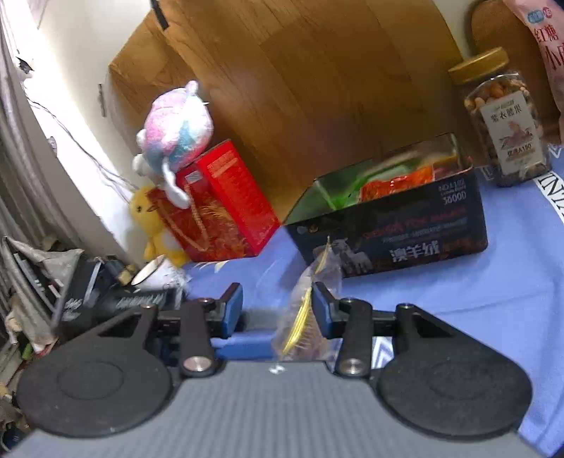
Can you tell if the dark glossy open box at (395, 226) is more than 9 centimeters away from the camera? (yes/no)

yes

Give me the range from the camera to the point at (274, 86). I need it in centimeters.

37.5 centimeters

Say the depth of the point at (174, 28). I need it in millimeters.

357 millimeters

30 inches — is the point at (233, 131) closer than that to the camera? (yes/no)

yes

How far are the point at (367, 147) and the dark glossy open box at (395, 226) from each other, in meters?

0.211 meters

